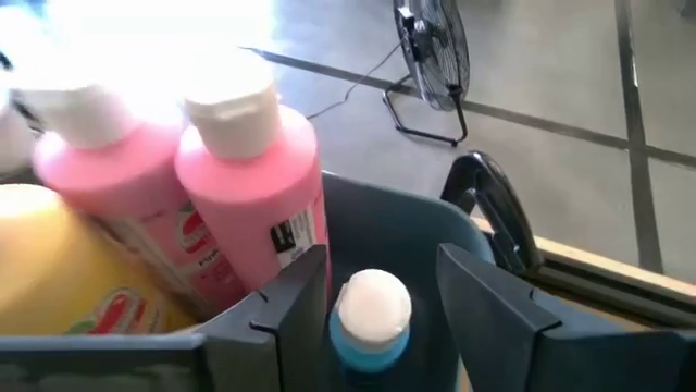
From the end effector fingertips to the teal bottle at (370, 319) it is 3 centimetres.
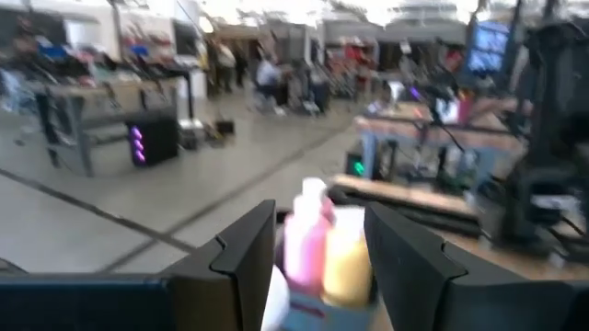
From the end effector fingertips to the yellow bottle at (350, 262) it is 21 centimetres.
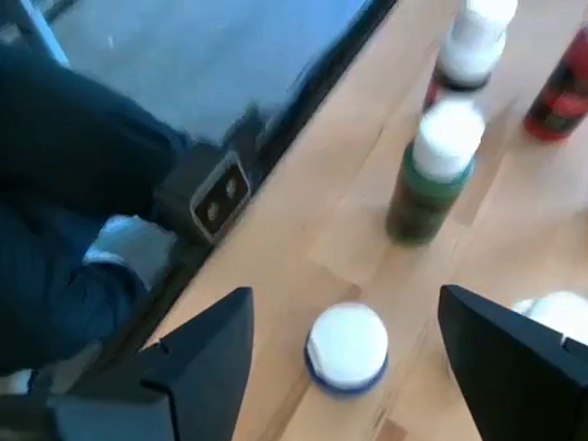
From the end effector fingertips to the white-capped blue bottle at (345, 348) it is 4 centimetres.
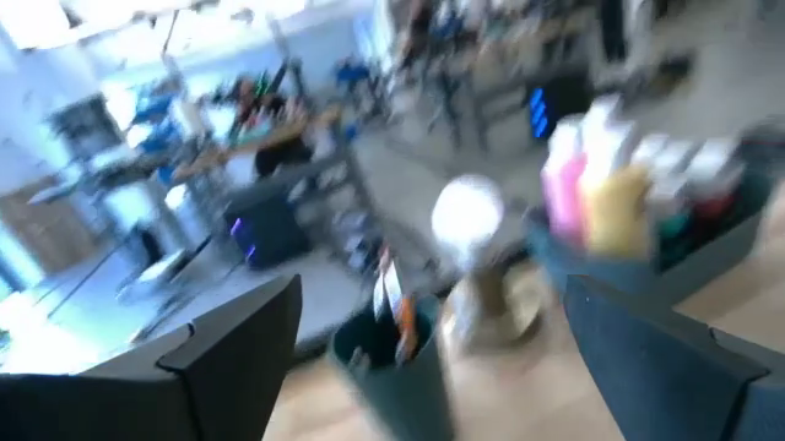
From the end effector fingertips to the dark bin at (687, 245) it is 35 centimetres.
